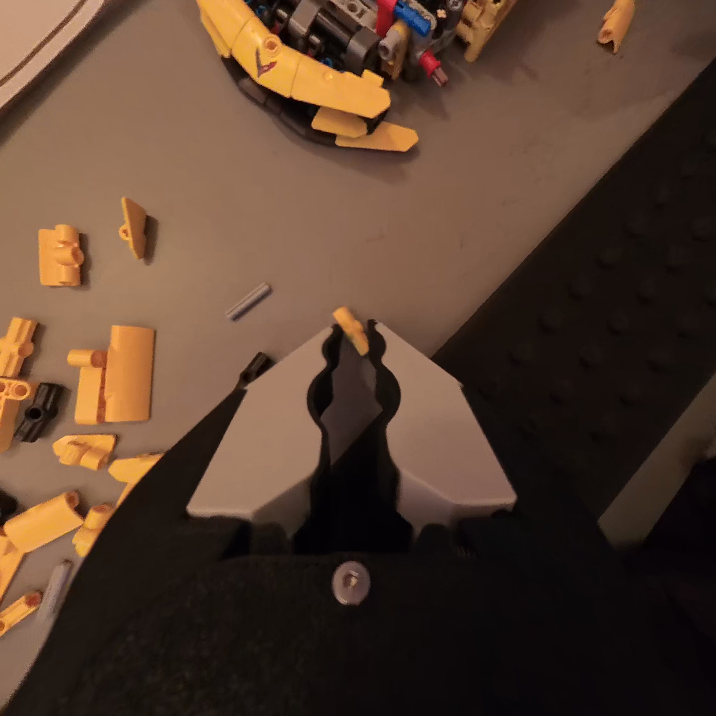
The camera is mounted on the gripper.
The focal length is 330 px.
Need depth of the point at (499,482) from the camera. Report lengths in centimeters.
6.9 centimeters

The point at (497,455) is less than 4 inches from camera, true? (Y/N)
Y

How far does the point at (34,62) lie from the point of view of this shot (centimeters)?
13.7 centimeters

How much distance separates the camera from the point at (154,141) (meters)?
0.148 meters

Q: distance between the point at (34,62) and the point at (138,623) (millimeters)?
214 millimeters

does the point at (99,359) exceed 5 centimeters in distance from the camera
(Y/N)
Y

